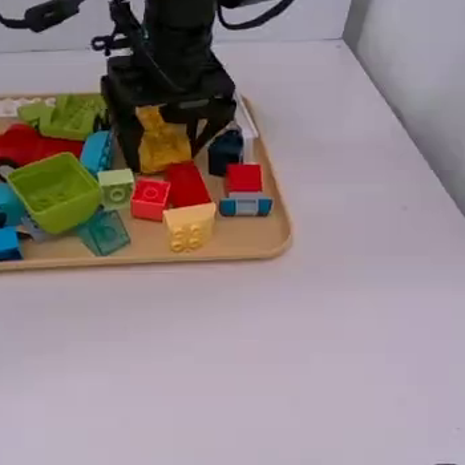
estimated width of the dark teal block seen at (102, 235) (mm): 40
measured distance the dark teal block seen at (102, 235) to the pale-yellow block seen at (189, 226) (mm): 78
